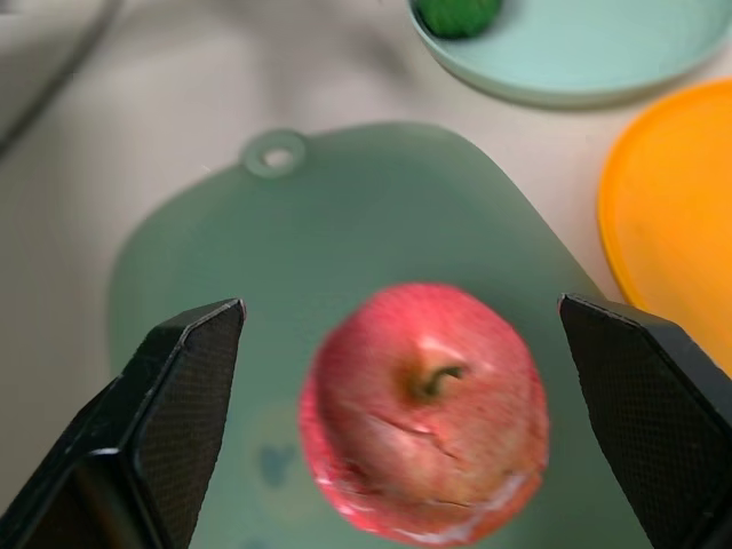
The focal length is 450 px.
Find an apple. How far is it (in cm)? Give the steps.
Position in the image: (426, 422)
Edge pixels: (332, 503), (521, 338)
Apparent span = √((521 − 332)² + (503 − 338)²) = 251 px
True span ≈ 7.0 cm
Distance = focal length × true span / apparent span = 450 × 7.0 / 251 = 12.5 cm
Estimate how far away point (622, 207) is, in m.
0.22
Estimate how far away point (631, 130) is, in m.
0.23
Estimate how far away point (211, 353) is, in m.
0.08
